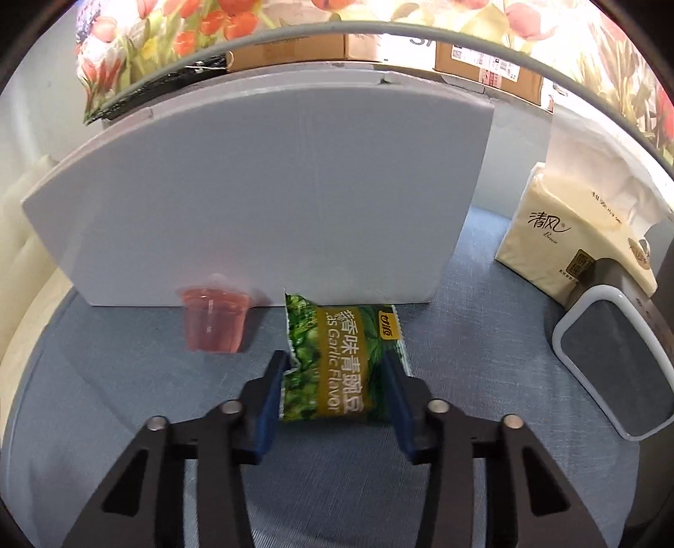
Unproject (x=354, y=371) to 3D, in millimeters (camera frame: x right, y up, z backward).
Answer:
(10, -36, -113)

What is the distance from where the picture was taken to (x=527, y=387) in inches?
4.54

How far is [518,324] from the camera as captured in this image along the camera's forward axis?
143 mm

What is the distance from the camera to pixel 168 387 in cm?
12.1

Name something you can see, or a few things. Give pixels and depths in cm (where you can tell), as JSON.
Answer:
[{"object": "green pea packet", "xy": [341, 358], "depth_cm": 11.5}, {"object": "tissue pack", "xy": [586, 236]}, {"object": "white box", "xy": [261, 190], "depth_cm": 9.4}, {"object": "pink jelly cup", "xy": [215, 323], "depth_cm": 12.7}]

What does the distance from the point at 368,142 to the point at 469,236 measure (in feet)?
0.530

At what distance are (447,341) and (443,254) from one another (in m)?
0.052

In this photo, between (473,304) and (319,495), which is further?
(473,304)

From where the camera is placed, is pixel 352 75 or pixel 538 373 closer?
pixel 538 373

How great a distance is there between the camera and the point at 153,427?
0.060 meters

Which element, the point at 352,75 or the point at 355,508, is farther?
the point at 352,75

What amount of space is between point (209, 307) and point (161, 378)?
56 mm

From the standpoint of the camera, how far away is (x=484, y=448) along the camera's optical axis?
2.45 inches

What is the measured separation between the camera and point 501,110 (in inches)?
8.18

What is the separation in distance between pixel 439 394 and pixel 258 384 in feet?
0.300

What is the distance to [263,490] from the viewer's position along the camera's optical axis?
0.091 metres

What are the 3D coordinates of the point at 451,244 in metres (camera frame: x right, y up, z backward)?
(0.059, 0.023, -0.117)

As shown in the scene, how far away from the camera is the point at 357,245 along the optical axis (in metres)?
0.118
